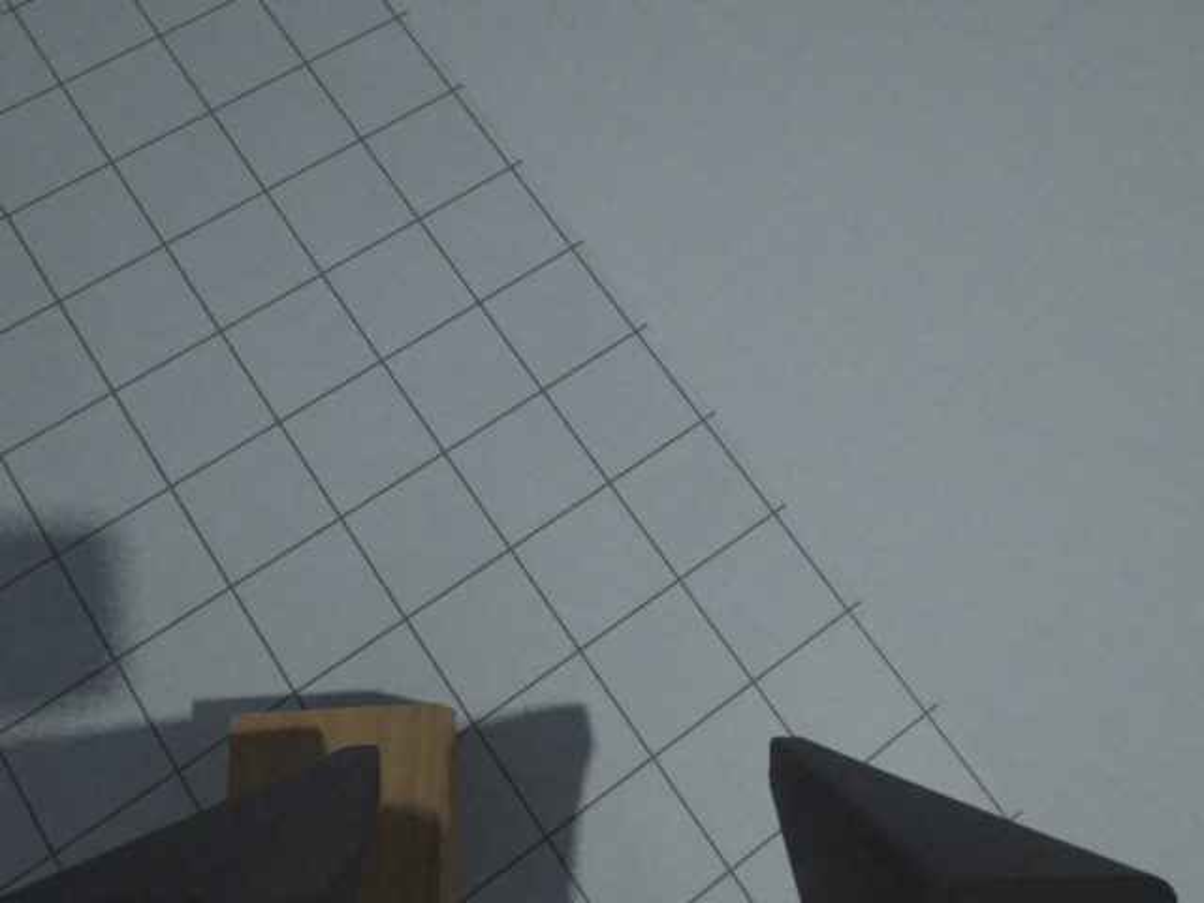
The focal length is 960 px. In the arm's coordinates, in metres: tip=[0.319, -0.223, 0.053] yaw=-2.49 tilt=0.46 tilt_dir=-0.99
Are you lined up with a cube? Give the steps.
Cube: pixel (409, 792)
Where the gripper would land: (565, 759)
Error right in the image ≈ -0.027 m
Error up in the image ≈ -0.004 m
Image right, in the arm's axes = (cos(yaw), sin(yaw)) = (cos(-2.49), sin(-2.49)) = (-0.795, -0.606)
Image up, in the arm's axes = (-sin(yaw), cos(yaw)) = (0.606, -0.795)
Move = error right * image right + error up * image up = -0.027 * (-0.795, -0.606) + (-0.004) * (0.606, -0.795) = (0.019, 0.020) m
Goal = tip + move = (0.319, -0.223) + (0.019, 0.020) = (0.338, -0.203) m
Distance to move = sqrt(0.019^2 + 0.020^2) = 0.028 m
Lined up (within 0.02 m)? 0.028 >= 0.02, so no
